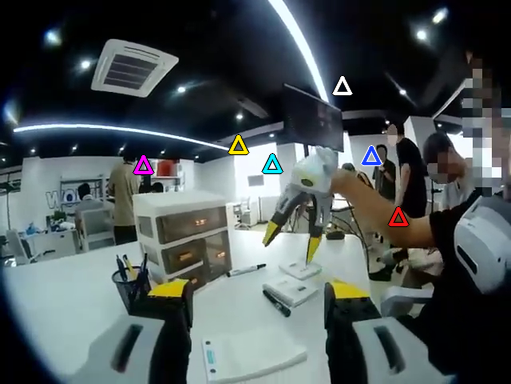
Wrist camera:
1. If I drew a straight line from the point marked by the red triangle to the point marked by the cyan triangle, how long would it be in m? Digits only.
4.97
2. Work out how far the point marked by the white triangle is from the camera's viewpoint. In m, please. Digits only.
2.21
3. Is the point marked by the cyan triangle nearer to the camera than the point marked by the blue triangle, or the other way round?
point marked by the blue triangle
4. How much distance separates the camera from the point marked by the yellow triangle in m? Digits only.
5.24
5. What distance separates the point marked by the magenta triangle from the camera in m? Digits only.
4.19
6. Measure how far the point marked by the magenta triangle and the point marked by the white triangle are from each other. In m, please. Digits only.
5.47
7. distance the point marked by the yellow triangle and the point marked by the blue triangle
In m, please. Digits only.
4.07
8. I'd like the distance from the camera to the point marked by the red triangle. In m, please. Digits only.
0.30
